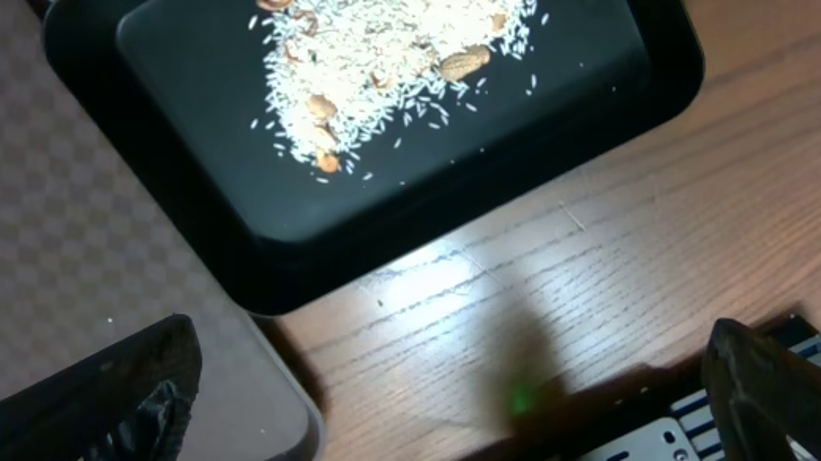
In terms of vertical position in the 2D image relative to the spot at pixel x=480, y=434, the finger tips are further up.
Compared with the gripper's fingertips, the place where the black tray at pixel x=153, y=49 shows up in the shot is higher.
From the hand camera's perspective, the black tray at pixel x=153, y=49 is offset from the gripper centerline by 1.9 cm up.
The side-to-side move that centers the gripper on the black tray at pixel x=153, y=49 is 15.8 cm left.
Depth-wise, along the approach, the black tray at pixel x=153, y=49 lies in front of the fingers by 20.3 cm.
